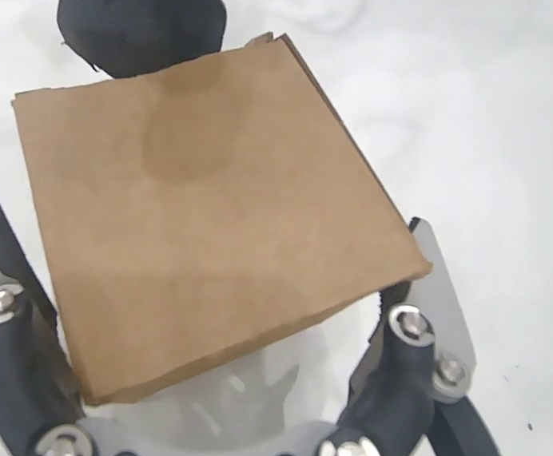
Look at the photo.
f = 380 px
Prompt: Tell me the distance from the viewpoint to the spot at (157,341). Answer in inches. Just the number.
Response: 2.7

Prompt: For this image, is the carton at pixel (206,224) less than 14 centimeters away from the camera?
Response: Yes.

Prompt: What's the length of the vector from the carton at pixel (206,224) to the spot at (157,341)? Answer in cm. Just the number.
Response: 2.5

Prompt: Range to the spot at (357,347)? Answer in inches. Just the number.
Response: 6.4

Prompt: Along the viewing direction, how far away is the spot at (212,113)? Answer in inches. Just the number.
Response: 3.7

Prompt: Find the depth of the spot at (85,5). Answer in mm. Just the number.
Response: 101

